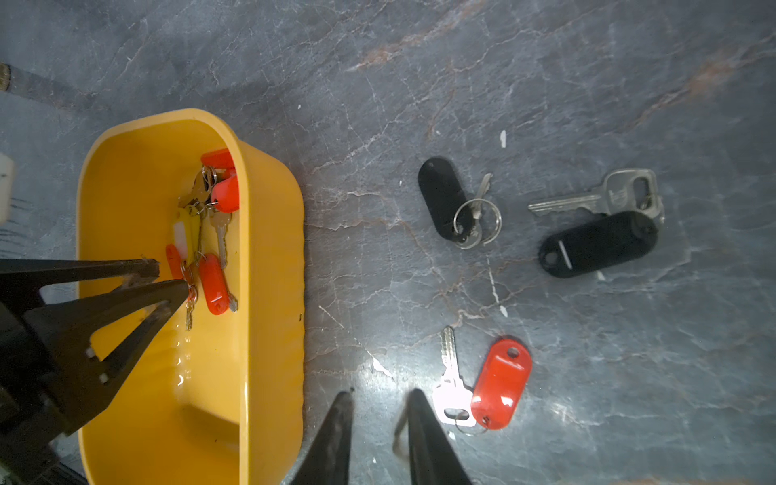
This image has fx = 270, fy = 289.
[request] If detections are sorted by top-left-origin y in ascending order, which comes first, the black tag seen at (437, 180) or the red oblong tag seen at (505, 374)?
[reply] the black tag
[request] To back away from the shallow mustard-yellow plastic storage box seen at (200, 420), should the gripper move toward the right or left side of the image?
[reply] right
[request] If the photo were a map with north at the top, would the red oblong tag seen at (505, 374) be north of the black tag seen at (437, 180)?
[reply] no
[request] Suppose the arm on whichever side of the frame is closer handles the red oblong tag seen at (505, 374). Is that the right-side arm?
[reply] yes
